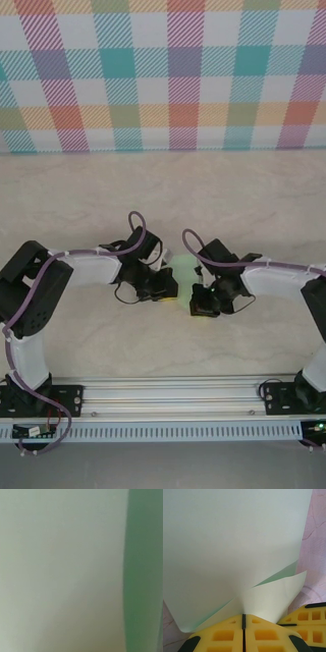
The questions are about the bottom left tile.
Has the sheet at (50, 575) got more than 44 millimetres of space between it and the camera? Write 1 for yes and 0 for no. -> 1
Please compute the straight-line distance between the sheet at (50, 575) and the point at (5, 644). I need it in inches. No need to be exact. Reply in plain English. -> The sheet at (50, 575) and the point at (5, 644) sit about 1 inch from each other.
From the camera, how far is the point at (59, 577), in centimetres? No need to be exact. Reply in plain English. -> The distance between the lens and the point at (59, 577) is 7 centimetres.
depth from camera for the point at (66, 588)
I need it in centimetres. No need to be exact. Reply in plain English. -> The point at (66, 588) sits 7 centimetres from the camera.
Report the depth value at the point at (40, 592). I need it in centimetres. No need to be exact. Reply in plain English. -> The z-distance from the camera to the point at (40, 592) is 8 centimetres.
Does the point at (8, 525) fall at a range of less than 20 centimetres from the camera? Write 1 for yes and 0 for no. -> 1
